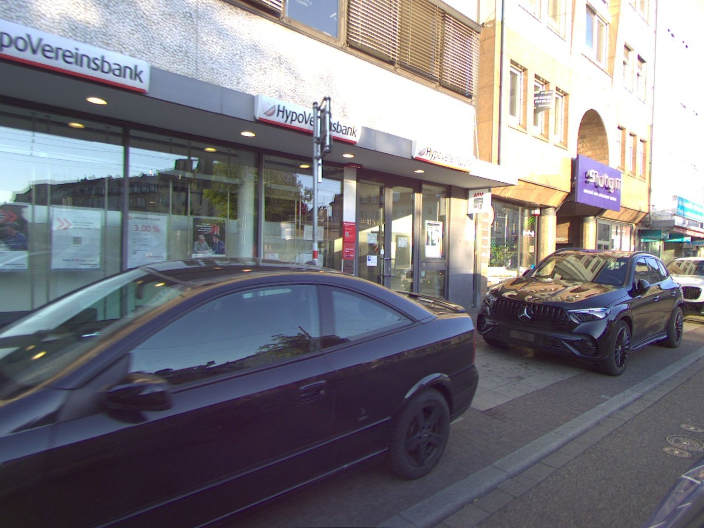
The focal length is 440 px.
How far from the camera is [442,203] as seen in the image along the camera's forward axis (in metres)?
11.4

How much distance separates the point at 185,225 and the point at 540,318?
614cm

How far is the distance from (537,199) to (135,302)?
544 inches

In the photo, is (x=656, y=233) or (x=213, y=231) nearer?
(x=213, y=231)

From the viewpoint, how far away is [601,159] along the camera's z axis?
607 inches

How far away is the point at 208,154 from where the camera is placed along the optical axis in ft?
27.1

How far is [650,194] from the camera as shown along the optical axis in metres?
19.8

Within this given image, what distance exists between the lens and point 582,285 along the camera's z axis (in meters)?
6.14

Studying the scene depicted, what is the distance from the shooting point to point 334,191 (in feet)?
29.1

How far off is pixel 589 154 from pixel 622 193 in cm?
327

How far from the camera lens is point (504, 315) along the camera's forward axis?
6200mm

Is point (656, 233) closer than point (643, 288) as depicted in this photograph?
No

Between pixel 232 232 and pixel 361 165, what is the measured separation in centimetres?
287

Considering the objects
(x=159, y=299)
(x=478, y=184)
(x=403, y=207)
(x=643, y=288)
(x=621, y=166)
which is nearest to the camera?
(x=159, y=299)

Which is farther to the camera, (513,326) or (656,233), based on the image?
(656,233)

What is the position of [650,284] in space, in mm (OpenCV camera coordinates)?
(4333, 283, 6422)

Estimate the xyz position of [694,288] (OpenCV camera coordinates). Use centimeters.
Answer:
(809, 56, 1047)

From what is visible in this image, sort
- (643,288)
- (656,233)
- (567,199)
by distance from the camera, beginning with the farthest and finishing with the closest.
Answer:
(656,233), (567,199), (643,288)

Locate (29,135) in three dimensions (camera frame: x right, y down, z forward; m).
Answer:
(-5.27, -2.01, 7.01)

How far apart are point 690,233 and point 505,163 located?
740 inches

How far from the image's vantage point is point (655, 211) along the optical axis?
2226cm

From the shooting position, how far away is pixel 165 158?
863 centimetres

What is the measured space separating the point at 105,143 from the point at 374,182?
19.8 feet
